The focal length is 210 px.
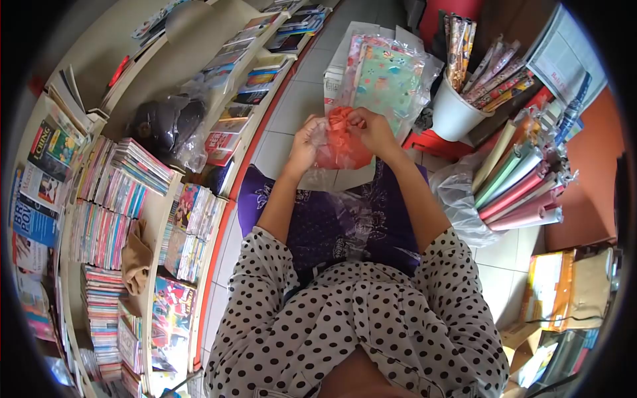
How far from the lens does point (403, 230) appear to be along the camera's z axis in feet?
1.465

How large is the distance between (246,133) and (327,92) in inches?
15.13

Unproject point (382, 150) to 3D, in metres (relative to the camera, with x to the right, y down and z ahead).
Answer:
(0.114, -0.093, 0.343)

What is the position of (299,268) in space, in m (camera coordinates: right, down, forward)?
(-0.040, 0.146, 0.440)

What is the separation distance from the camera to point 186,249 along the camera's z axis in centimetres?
60.8

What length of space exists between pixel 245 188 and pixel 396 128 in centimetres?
57.5

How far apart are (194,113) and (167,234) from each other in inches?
17.86

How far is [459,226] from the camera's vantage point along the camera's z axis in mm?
565

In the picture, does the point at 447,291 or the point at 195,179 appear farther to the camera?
the point at 195,179

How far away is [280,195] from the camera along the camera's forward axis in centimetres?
38.0

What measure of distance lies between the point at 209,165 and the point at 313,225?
1.940 ft

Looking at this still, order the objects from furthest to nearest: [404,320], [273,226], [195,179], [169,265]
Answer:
[195,179] > [169,265] > [273,226] > [404,320]

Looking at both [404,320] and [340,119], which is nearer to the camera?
[404,320]

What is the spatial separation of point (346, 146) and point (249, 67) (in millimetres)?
948

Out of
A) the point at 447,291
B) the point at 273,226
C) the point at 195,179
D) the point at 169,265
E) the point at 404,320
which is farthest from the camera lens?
the point at 195,179

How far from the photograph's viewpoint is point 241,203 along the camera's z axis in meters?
0.454

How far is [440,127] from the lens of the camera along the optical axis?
65.6cm

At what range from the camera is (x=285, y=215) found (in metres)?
0.387

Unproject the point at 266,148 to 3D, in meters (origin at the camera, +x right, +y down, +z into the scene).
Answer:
(-0.254, -0.273, 0.971)

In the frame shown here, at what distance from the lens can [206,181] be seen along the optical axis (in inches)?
29.94

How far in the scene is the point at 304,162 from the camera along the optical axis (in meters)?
0.378

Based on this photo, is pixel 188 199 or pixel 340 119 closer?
pixel 340 119

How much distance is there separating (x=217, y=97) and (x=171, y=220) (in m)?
0.474
